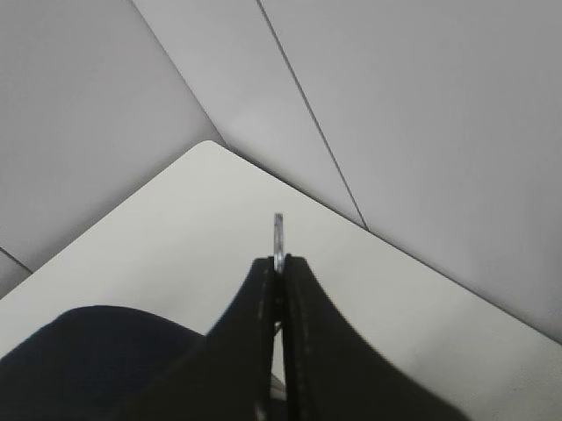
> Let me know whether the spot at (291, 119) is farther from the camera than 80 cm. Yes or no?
no
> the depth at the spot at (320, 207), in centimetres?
47.7 cm
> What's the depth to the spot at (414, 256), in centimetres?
38.2 cm
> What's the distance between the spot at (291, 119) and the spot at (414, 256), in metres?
0.168 m
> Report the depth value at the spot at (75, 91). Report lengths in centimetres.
64.2 cm
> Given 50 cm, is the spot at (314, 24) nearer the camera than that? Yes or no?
yes
